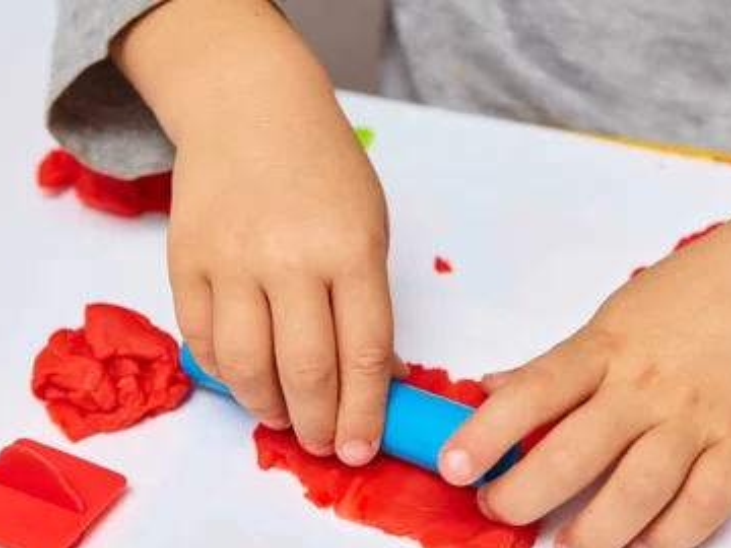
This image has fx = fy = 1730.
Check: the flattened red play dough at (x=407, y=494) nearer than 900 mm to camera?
yes
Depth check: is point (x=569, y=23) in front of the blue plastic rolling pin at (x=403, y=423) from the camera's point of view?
no
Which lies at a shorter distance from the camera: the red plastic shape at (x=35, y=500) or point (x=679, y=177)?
the red plastic shape at (x=35, y=500)
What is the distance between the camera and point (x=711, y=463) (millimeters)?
565 mm
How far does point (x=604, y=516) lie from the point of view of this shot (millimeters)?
554 mm
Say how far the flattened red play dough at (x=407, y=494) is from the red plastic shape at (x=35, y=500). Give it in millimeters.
124 mm
